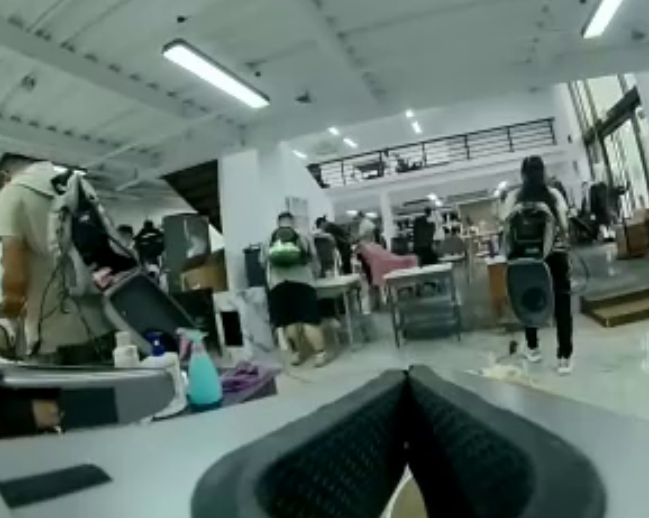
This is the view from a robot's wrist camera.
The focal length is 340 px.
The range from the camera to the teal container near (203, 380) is 0.88 meters.
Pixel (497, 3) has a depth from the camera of 1.87 meters.
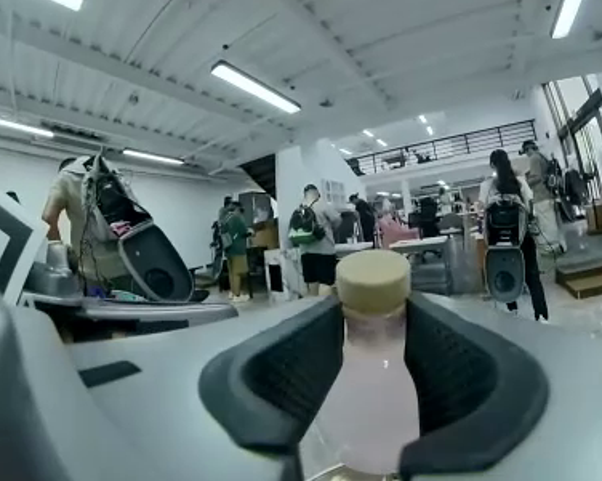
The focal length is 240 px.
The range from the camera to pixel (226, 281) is 4.96 meters.
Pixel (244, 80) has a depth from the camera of 2.03 meters.
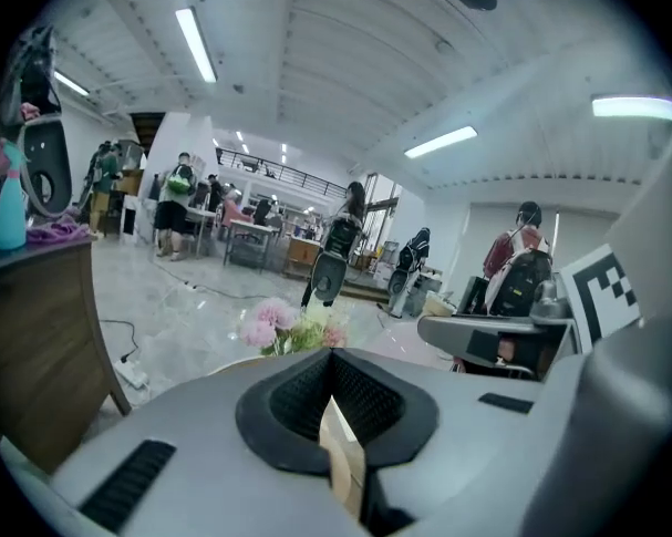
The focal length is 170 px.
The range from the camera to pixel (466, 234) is 2.84 meters.
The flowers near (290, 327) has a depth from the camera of 0.31 meters.
